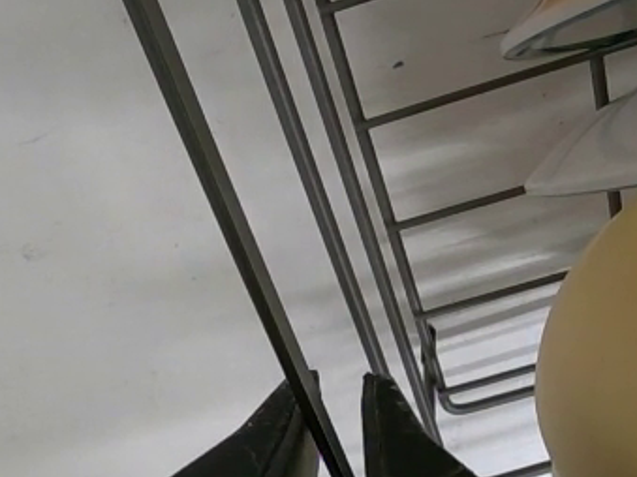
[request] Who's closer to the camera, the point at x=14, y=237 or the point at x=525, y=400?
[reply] The point at x=14, y=237
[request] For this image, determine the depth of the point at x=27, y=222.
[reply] 213 mm
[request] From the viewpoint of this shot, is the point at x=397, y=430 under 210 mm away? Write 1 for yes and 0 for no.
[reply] 1
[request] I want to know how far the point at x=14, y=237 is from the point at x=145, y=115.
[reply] 55 mm
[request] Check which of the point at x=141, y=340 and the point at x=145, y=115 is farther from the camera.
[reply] The point at x=141, y=340
